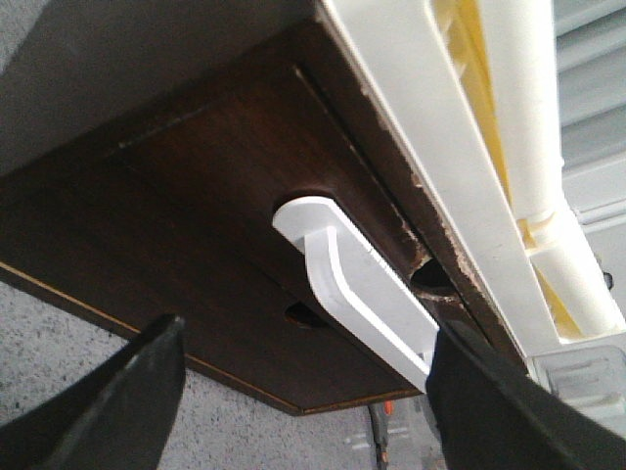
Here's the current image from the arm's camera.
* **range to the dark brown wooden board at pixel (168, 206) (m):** 0.199
